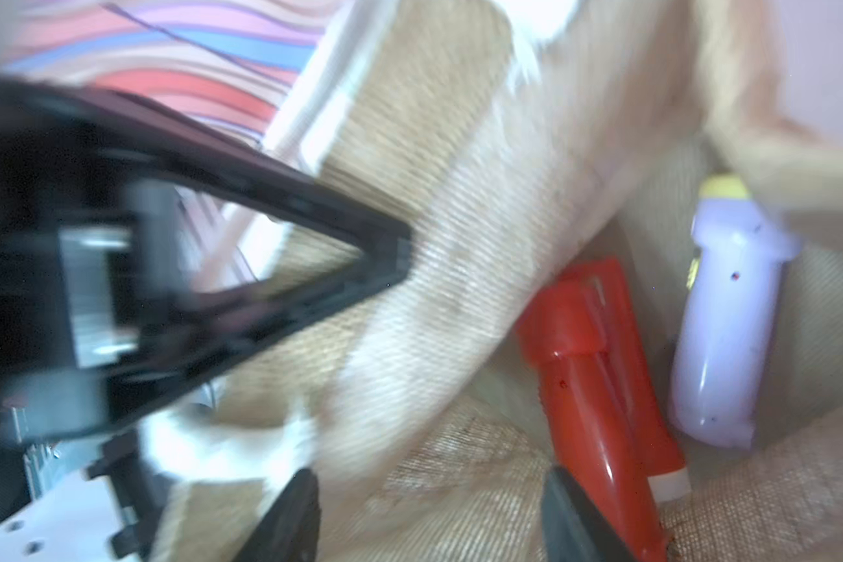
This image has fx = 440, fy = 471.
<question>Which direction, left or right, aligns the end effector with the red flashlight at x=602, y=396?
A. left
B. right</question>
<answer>B</answer>
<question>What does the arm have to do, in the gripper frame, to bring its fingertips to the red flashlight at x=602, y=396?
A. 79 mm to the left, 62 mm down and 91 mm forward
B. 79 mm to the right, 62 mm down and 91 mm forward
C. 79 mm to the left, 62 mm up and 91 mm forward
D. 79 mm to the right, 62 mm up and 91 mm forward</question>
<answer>B</answer>
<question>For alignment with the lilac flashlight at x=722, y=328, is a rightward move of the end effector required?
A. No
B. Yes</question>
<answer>B</answer>
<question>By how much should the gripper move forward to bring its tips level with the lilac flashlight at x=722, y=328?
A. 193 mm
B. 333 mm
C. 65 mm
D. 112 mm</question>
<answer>D</answer>
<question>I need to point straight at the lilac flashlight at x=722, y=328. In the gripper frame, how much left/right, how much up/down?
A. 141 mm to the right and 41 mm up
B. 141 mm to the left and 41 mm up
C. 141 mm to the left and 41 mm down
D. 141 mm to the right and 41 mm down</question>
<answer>D</answer>
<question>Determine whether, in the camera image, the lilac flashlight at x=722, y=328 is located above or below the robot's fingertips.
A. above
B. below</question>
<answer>A</answer>
